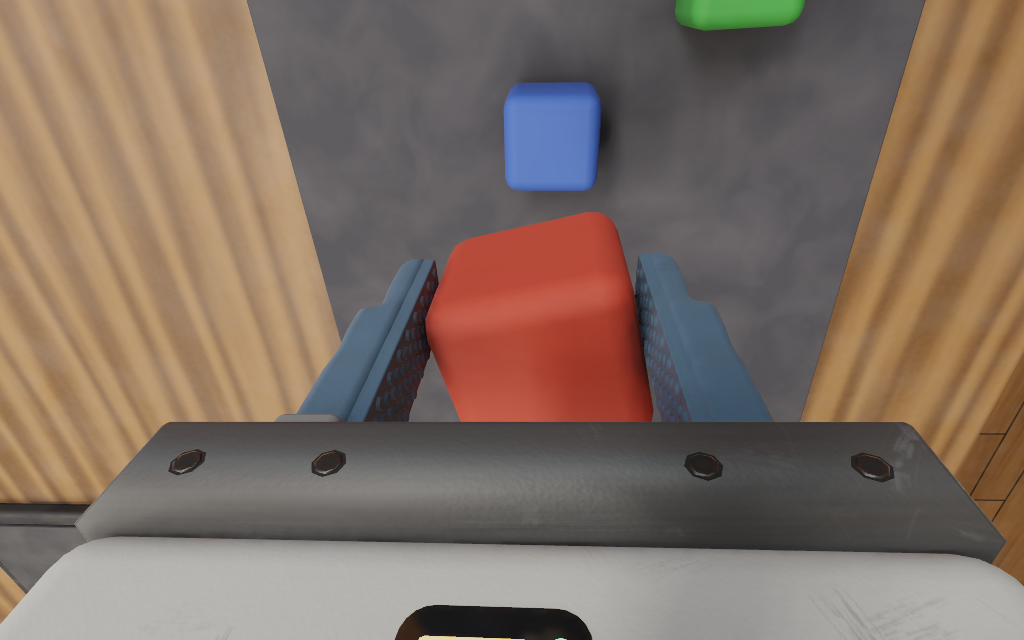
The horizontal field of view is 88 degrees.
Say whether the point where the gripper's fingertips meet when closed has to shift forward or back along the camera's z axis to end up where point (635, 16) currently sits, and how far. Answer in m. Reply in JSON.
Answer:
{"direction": "forward", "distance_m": 0.145}

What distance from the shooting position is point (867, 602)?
0.171ft

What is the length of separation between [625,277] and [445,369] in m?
0.052

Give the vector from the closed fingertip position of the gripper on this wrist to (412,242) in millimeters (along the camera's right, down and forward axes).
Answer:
(-81, -47, 230)

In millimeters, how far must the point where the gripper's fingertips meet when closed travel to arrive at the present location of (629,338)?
42

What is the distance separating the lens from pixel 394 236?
0.392 metres

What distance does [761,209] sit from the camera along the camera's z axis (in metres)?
0.363

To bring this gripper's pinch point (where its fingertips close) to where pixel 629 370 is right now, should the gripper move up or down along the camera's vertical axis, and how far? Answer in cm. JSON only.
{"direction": "down", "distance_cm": 2.4}

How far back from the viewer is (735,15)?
0.862ft

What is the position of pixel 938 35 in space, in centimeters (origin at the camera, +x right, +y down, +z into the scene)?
(24.7, -16.5, 30.8)

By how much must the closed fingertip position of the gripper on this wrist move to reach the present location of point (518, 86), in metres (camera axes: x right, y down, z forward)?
(-0.004, -0.129, 0.155)

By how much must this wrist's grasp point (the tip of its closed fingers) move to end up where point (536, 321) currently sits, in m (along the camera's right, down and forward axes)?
(-0.002, 0.011, -0.035)

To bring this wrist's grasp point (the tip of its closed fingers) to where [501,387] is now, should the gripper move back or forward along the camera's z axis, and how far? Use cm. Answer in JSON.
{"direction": "back", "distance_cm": 2.4}

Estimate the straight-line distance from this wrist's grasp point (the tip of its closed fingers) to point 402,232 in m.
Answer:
0.249

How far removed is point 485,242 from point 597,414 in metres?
0.062

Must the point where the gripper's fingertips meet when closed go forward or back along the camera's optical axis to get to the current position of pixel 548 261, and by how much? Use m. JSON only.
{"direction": "back", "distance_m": 0.023}

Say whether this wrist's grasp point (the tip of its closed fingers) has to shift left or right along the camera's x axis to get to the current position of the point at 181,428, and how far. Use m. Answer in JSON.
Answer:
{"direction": "left", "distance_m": 0.058}

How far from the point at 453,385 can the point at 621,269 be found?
0.053 m

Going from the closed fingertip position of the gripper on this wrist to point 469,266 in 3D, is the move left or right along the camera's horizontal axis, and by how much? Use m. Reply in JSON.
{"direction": "left", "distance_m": 0.020}

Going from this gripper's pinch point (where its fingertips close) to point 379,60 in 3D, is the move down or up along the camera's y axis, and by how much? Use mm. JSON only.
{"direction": "up", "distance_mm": 151}
